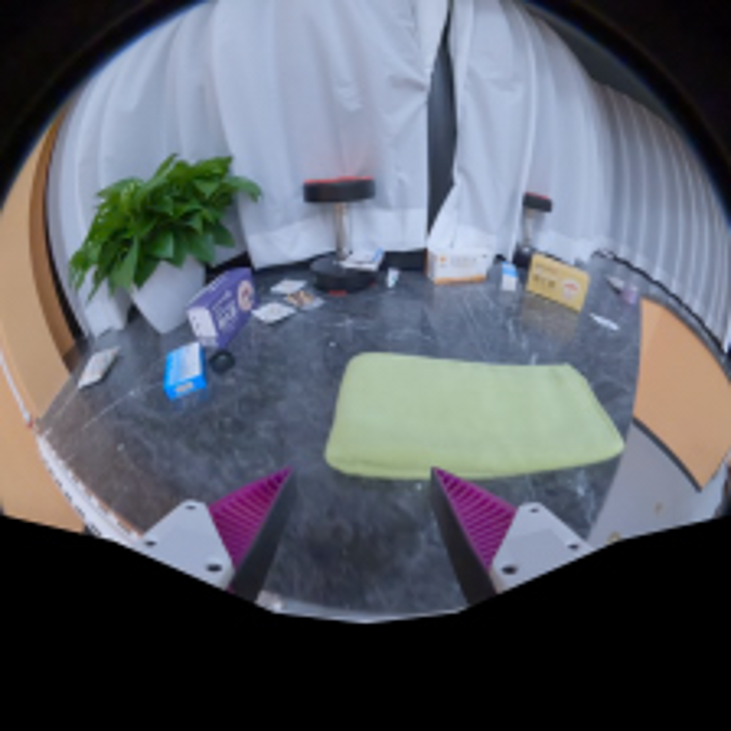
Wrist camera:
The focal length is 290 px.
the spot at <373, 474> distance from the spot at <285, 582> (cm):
15.0
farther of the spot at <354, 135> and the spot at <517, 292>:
spot at <517, 292>
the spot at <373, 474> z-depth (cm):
29.0
